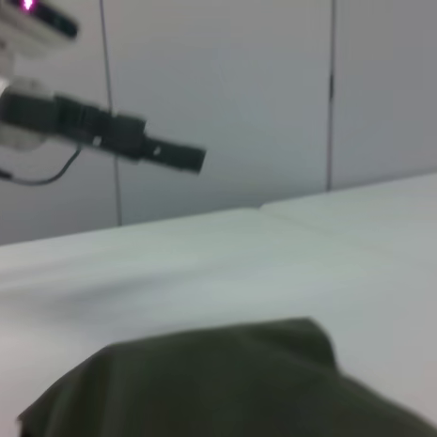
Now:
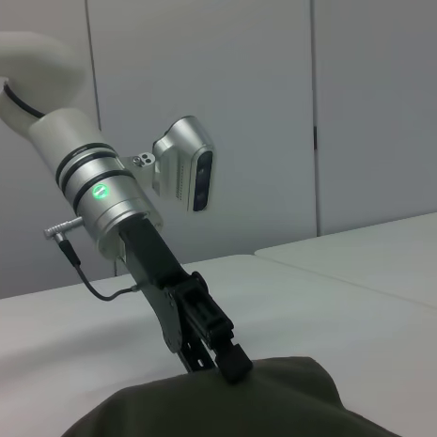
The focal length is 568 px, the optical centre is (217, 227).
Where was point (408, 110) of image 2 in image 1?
[429, 61]
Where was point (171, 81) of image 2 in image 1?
[181, 23]
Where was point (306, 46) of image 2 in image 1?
out of view
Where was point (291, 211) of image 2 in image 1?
[301, 165]
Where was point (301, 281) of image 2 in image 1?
[305, 237]
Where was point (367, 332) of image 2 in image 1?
[370, 292]
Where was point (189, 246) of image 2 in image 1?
[194, 197]
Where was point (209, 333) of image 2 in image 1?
moved
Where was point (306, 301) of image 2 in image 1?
[309, 257]
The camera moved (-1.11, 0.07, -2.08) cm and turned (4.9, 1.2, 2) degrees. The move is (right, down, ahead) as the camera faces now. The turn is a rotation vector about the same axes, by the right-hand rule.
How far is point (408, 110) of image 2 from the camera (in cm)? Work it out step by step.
Same point in image 1: (429, 61)
Lens distortion: small
With the camera's turn undone = (429, 61) rotated by (-4.9, -1.2, -2) degrees = (406, 107)
Disparity in y = 107 - 110 = -3 px, too small to triangulate
Depth ≈ 116.0 cm
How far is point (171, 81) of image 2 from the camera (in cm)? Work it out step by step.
Same point in image 1: (181, 23)
Lens distortion: small
With the camera's turn undone = (181, 23) rotated by (-4.9, -1.2, -2) degrees = (164, 78)
Disparity in x = 164 - 171 = -7 px, too small to triangulate
Depth ≈ 102.3 cm
